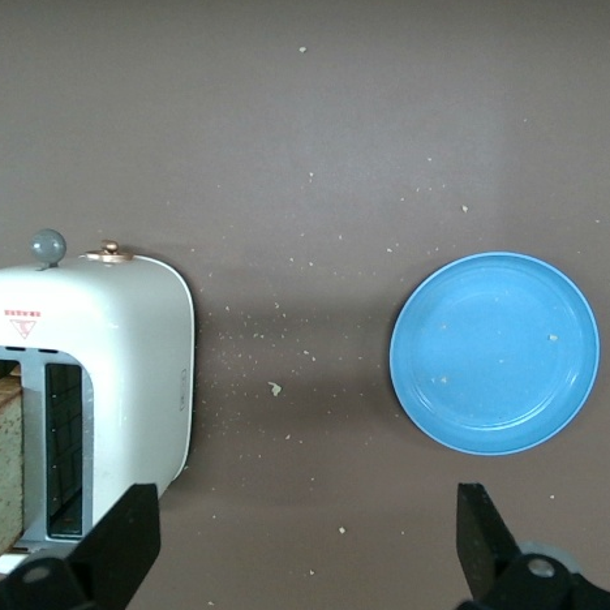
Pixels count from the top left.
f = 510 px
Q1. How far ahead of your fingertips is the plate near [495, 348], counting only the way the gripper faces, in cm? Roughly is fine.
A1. 33 centimetres.

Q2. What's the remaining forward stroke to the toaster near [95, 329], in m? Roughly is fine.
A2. 0.17 metres.

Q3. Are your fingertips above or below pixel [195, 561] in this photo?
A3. Above.

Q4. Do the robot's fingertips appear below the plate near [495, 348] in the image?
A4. Yes.

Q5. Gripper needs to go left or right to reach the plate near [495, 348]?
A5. Right.

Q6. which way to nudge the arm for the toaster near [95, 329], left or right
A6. Left.

